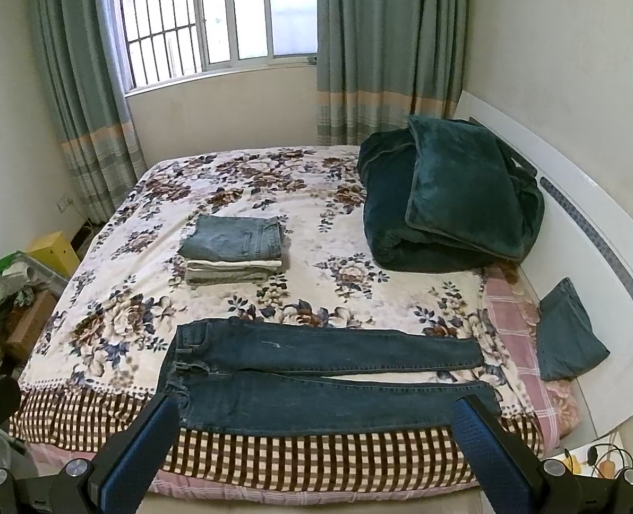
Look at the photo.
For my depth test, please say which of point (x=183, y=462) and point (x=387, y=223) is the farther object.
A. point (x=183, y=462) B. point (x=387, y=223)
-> B
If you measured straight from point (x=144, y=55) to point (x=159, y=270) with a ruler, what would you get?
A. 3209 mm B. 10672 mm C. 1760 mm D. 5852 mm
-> C
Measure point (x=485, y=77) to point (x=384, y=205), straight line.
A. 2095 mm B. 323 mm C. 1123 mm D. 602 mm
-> C
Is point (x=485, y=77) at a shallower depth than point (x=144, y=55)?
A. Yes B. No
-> A
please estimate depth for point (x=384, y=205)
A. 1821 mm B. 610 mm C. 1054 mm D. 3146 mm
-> C
